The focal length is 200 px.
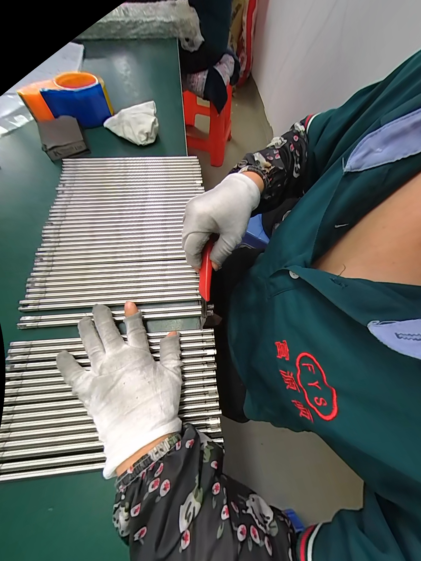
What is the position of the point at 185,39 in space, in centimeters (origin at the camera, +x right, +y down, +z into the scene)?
(-7.2, -69.9, 56.6)

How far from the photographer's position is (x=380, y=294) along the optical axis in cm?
11.8

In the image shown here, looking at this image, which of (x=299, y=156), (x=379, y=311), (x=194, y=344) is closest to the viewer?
(x=379, y=311)

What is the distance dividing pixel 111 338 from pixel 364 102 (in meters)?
0.37

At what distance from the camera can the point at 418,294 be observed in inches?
4.26

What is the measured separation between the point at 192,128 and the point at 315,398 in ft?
5.75

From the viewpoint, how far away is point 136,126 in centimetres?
36.3

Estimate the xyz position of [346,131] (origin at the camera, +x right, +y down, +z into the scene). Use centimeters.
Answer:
(14.9, -16.3, 21.4)

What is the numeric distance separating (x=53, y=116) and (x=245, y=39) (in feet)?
6.78

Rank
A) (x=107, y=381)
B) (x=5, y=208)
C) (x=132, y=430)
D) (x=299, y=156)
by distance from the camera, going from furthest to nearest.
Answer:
(x=5, y=208) > (x=299, y=156) > (x=107, y=381) > (x=132, y=430)

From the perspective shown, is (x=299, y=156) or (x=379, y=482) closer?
(x=379, y=482)

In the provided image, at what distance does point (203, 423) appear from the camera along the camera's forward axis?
0.706ft

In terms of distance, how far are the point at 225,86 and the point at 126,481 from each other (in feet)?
4.94

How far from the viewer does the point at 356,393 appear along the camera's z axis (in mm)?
127

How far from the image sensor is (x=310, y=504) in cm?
71.8

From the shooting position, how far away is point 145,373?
0.668 feet

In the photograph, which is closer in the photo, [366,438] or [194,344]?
[366,438]

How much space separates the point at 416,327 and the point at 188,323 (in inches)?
8.43

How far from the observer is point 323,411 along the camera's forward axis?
15.2cm

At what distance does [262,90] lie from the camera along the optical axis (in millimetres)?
1611

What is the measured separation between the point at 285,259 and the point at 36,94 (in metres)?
0.49

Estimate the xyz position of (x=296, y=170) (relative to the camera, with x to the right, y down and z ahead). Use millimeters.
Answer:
(120, -155, 274)

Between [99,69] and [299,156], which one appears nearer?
[299,156]
